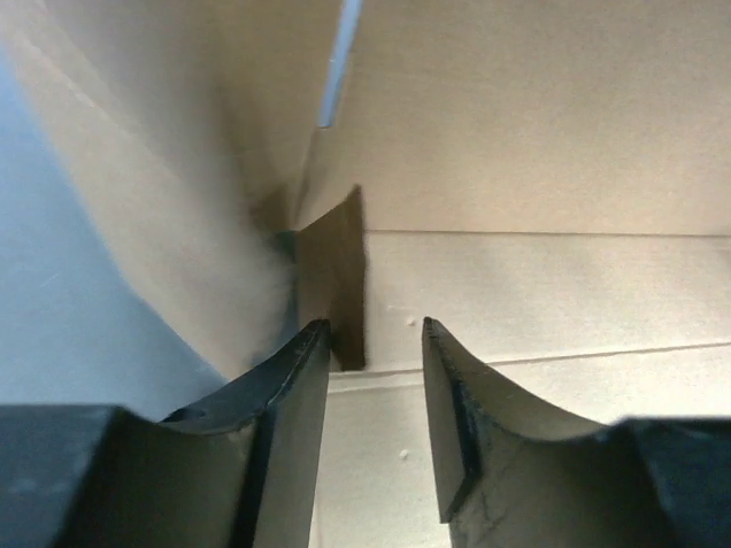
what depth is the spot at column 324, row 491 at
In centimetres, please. approx. 16.7 cm
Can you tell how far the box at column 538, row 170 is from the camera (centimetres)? approx. 16.8 cm
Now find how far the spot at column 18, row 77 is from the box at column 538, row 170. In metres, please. approx. 0.195 m
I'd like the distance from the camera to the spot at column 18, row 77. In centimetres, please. approx. 16.5 cm
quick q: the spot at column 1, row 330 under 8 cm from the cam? no
